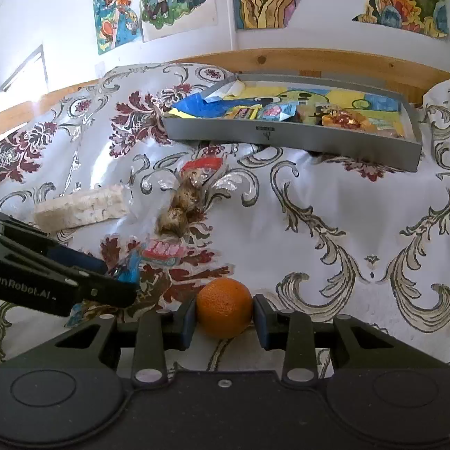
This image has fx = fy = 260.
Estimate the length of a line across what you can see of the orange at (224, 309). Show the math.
Actual size: about 3.2 cm
Edge pixels: (224, 278), (224, 338)
Size in pixels = 338 - 278 = 60 px
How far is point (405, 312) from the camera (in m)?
0.144
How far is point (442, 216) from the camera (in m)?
0.181
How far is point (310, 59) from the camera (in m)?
0.421
